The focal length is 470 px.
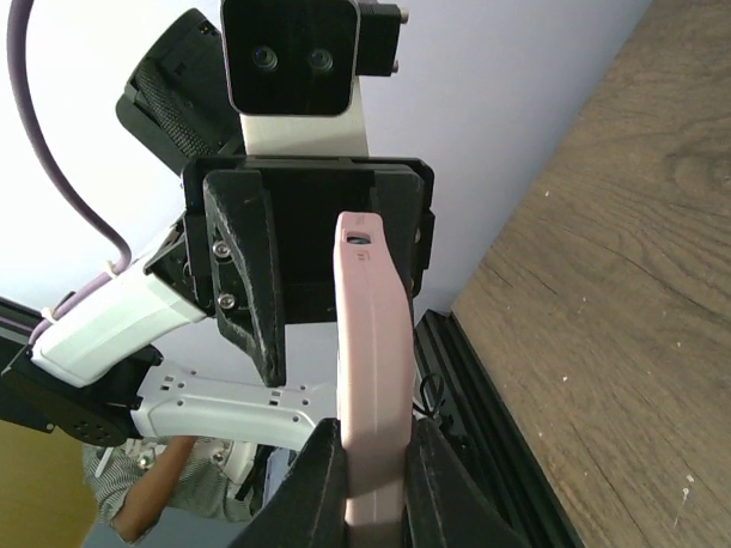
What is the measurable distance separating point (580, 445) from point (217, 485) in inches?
49.38

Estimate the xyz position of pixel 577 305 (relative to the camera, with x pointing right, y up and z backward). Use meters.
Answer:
(0.204, -0.031, -0.447)

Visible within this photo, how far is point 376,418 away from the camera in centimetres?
7.3

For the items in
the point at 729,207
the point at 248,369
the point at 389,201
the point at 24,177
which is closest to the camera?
the point at 389,201

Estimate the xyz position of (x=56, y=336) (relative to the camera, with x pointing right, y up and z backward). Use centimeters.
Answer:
(-24.9, -5.1, -37.4)

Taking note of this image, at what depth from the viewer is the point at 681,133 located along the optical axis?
42.0cm

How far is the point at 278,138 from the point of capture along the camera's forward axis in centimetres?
17.9

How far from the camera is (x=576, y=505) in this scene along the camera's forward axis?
351mm

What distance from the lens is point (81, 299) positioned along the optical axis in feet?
1.244

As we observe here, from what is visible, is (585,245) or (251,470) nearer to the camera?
(585,245)

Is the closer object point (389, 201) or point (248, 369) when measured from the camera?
point (389, 201)

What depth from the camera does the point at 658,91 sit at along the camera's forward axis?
1.555ft

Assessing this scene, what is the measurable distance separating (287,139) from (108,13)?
52.4 centimetres

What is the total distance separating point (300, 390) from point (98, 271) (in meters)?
0.418

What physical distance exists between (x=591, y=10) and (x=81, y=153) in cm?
70.4

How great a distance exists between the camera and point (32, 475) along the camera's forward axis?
2.321 meters

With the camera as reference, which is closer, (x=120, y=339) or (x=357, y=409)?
(x=357, y=409)

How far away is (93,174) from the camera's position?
2.043 ft

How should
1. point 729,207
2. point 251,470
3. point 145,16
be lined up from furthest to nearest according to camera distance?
point 251,470 > point 145,16 > point 729,207

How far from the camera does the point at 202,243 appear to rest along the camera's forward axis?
0.621ft

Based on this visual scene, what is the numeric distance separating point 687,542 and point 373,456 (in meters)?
0.304

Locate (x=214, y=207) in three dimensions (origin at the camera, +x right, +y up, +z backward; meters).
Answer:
(-0.050, 0.022, -0.155)

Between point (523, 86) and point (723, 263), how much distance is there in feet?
1.356
